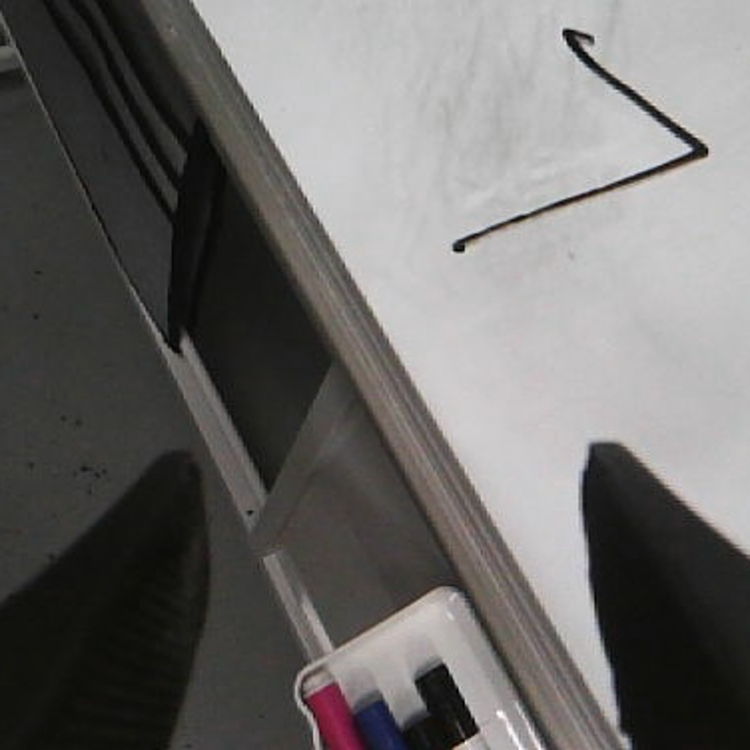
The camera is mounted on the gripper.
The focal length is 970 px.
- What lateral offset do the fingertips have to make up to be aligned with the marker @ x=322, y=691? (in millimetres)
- 31mm to the left
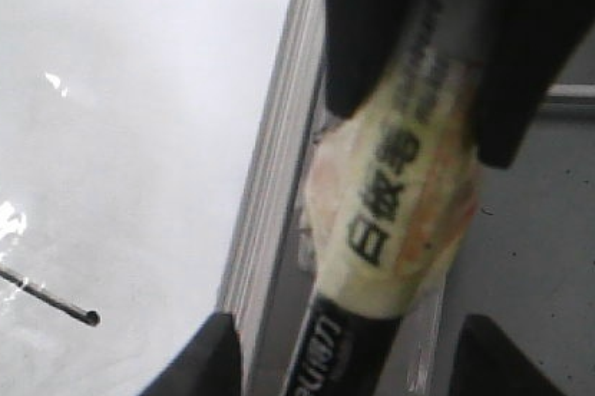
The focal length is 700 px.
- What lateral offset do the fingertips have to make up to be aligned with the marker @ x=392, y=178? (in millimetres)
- 7mm to the right
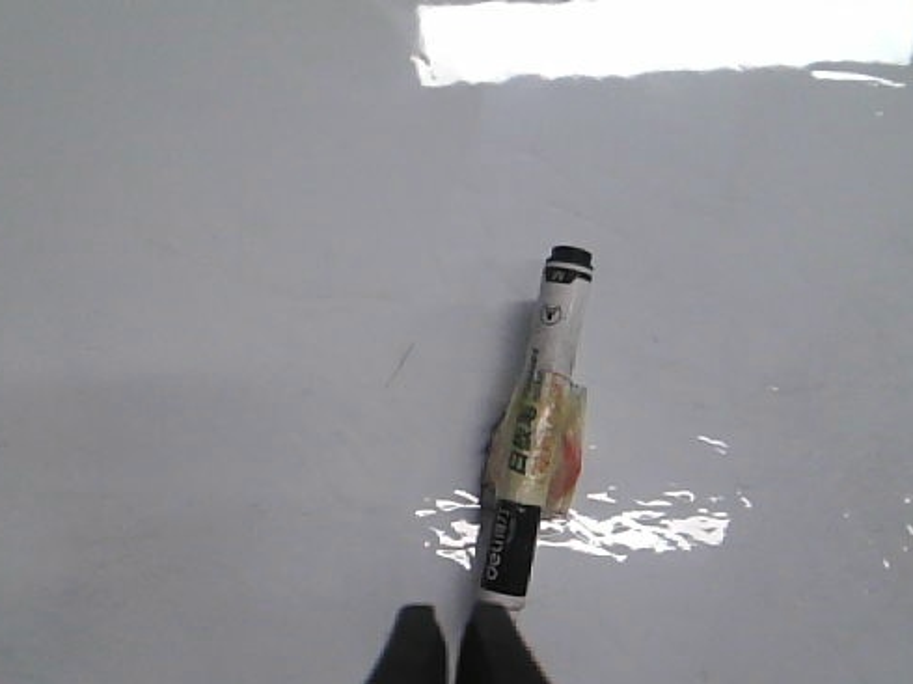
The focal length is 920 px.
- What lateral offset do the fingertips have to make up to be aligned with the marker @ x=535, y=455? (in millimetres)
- 28mm to the right
